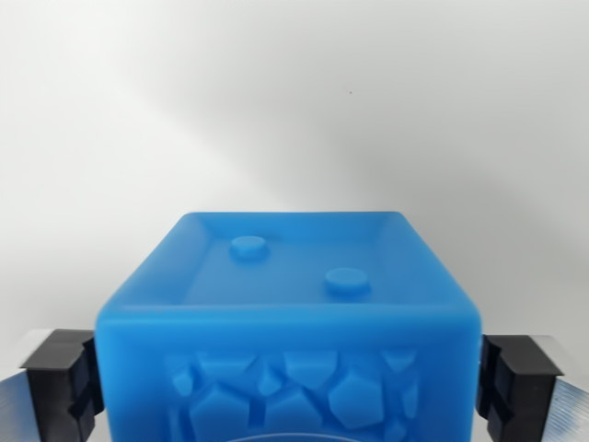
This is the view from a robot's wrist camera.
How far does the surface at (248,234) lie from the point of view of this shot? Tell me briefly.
I'd estimate 0.101m.
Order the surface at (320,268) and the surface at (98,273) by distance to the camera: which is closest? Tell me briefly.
The nearer one is the surface at (320,268).
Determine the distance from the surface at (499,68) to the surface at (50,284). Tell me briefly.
Around 0.116m.
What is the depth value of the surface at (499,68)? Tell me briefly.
The camera is 0.102m from the surface at (499,68).
